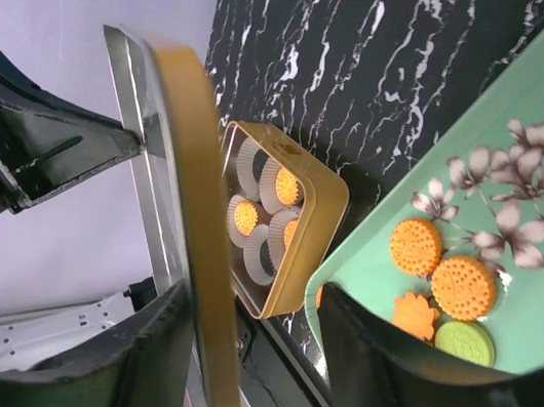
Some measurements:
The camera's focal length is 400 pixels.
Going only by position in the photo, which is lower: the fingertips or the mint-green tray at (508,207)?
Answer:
the fingertips
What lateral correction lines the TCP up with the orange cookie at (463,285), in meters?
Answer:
0.154 m to the right
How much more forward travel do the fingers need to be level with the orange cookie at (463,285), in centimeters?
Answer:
7.9 cm
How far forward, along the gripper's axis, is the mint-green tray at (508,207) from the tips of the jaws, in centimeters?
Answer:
11.0 cm
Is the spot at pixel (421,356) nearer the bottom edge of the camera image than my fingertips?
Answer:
yes
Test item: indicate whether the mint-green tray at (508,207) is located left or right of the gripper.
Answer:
right
